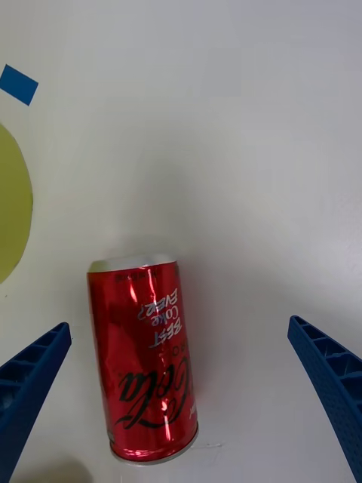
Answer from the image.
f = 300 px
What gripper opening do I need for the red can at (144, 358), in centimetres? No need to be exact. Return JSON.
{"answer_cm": 5}

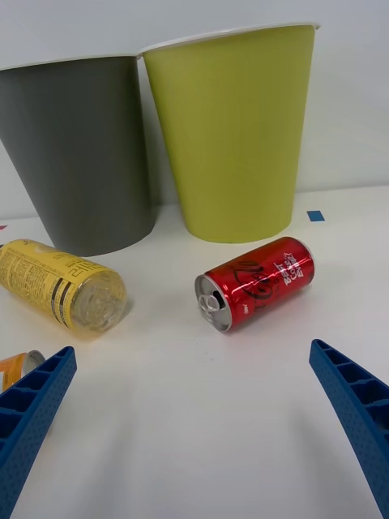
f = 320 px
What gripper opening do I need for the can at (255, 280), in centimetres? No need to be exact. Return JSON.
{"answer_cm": 5}

